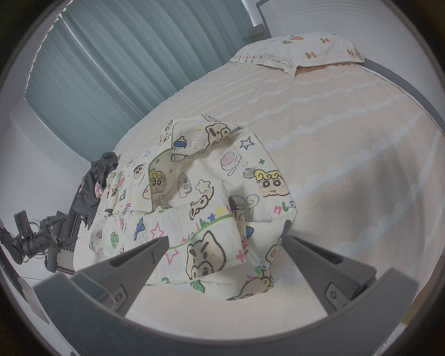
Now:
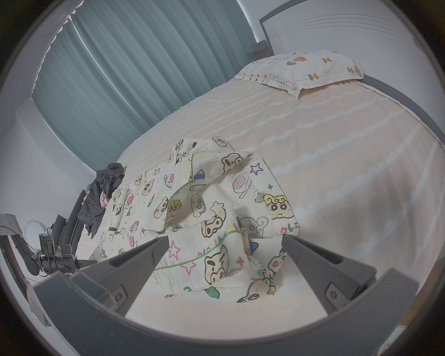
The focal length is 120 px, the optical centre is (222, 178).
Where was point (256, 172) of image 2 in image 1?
[246, 146]
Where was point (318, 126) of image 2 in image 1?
[315, 101]
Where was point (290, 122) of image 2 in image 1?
[286, 97]
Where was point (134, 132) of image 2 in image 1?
[128, 122]
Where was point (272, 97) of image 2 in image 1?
[267, 76]
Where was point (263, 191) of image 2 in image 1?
[254, 167]
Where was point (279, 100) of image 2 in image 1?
[275, 78]
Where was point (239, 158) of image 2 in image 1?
[226, 129]
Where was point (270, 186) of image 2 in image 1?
[261, 161]
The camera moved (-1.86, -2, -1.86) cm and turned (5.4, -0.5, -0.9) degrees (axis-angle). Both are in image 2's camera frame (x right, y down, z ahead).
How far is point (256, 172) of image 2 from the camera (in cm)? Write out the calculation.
Match in image 1: (246, 146)
Lens distortion: small
Corrected for the turn = (246, 146) rotated by (-5.4, 0.5, 0.9) degrees = (247, 158)
Shift in y = 158 − 172 = -14 px
Pixels from centre = 158 − 178 = -20 px
Depth = (focal length × move down − pixels from centre × move ahead) ÷ shift = (120 × (-2) − (-20) × (-1.86)) ÷ (-14) = (-240 − 37.2) ÷ (-14) = -277.2 ÷ (-14) = 19.8 cm
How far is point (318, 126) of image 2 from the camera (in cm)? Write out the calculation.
Match in image 1: (315, 101)
Lens distortion: too large to triangulate
Depth ≈ 19.5 cm
